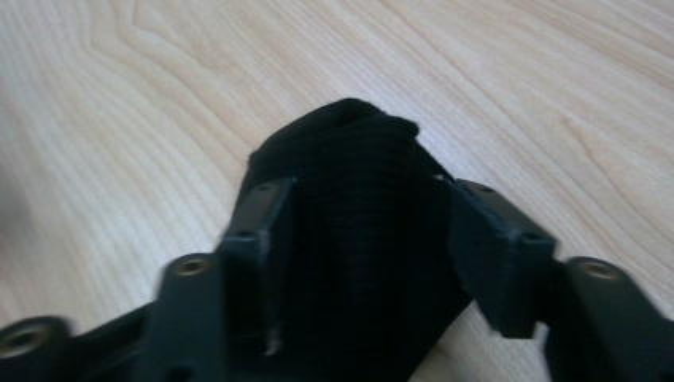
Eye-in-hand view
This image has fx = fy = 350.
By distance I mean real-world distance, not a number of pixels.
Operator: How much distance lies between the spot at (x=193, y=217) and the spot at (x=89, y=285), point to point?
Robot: about 0.046 m
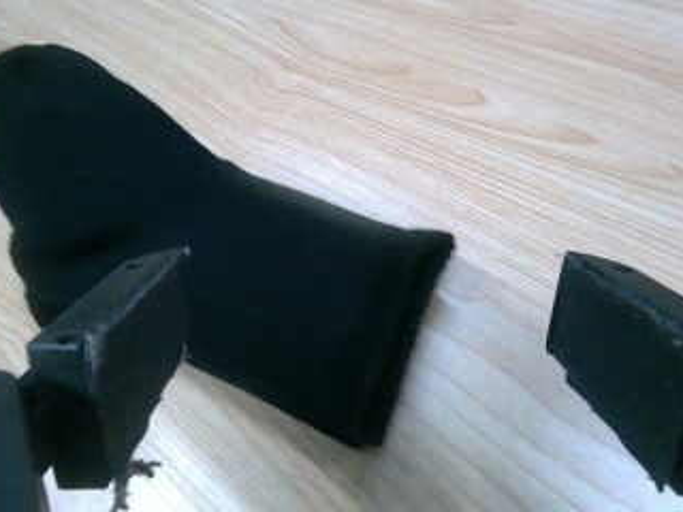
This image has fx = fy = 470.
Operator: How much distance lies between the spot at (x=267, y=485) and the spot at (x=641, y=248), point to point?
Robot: about 0.150 m
